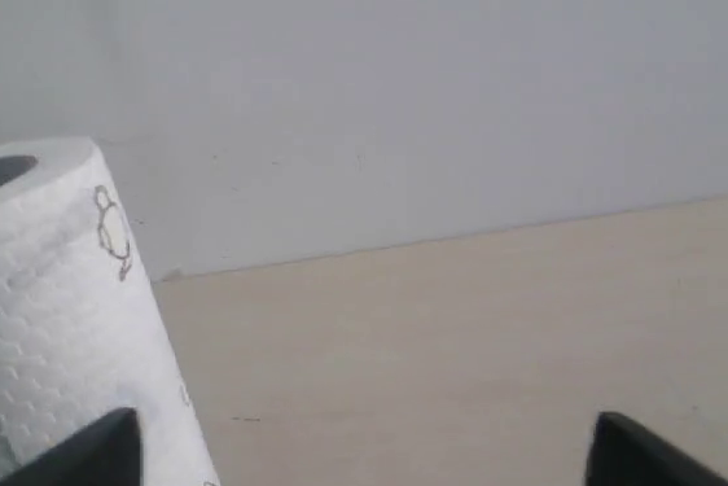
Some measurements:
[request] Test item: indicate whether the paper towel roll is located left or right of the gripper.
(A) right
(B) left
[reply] B
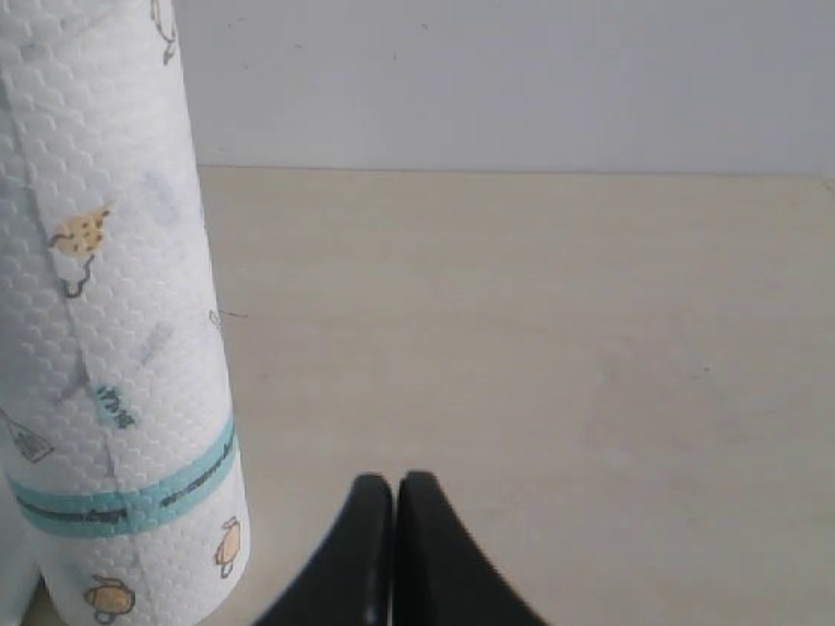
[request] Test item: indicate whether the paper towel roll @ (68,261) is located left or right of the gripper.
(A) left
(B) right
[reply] A
